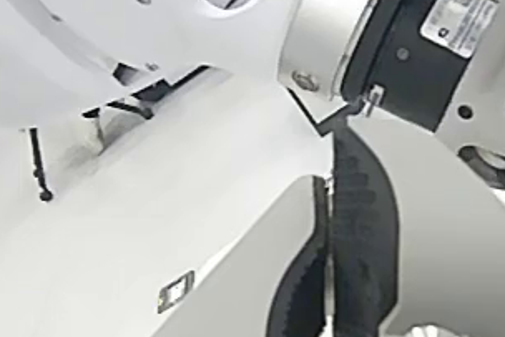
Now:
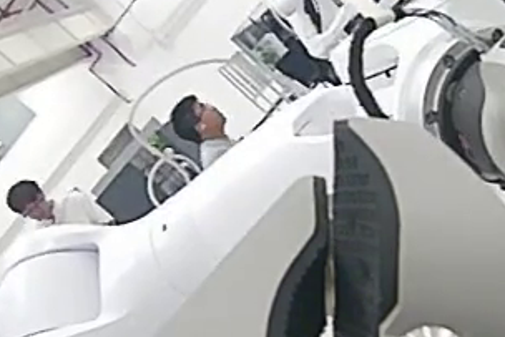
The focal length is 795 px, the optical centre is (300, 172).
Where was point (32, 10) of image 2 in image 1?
out of view
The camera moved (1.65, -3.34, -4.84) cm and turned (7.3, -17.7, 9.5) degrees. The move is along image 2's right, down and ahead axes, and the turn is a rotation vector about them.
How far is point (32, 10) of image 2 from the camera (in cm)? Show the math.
Same point in image 1: out of view, so can't triangulate
Depth by eye ≈ 662.6 cm
